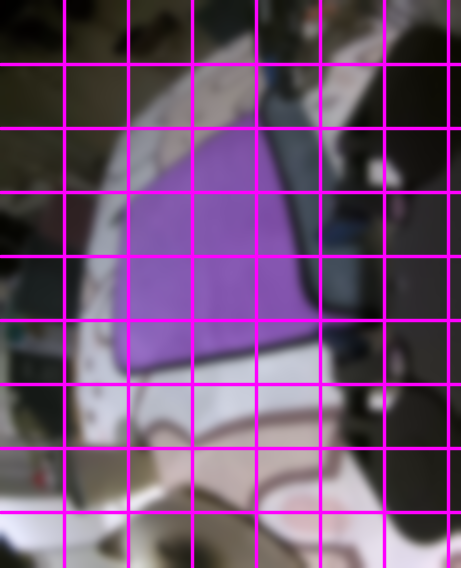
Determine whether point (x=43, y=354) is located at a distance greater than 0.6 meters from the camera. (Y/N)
Y
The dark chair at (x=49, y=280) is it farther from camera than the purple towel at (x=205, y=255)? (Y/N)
Y
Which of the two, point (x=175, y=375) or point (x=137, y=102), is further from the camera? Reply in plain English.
That would be point (x=137, y=102).
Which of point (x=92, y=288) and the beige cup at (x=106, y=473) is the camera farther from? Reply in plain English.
That's point (x=92, y=288).
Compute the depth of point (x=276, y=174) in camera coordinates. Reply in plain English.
0.242 meters from the camera.
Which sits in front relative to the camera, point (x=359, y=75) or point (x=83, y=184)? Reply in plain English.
Point (x=359, y=75) is nearer.
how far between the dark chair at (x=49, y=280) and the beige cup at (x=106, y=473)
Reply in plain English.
0.989 meters
